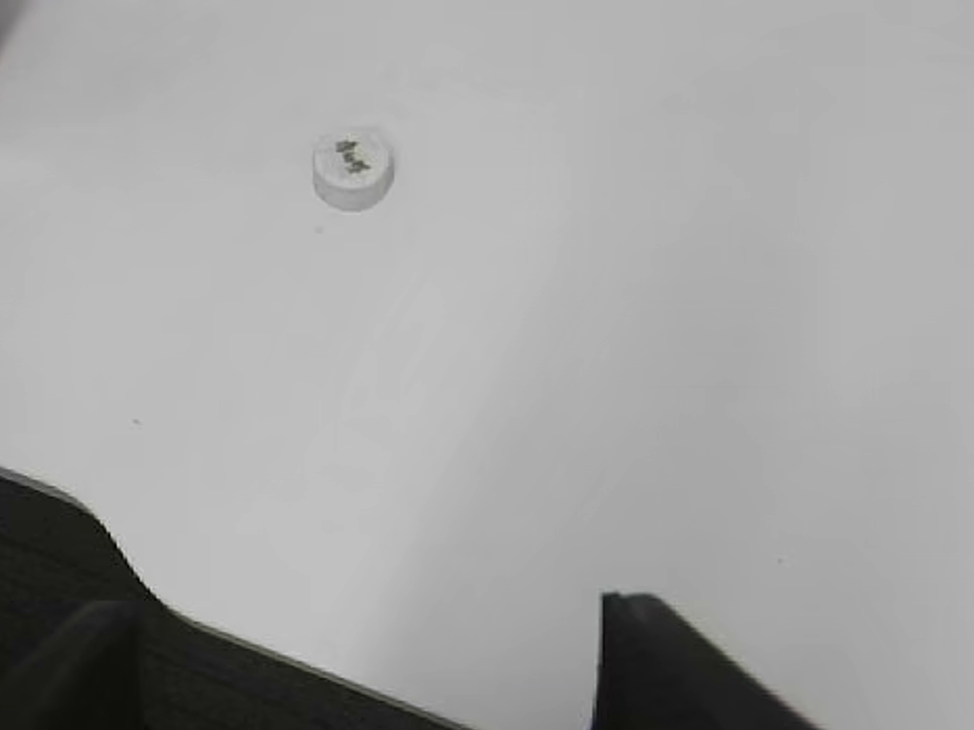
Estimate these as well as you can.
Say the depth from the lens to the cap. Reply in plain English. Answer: 37.3 centimeters from the camera.
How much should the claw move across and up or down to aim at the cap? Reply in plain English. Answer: Shift it 0.1 centimeters left and 1.7 centimeters up.
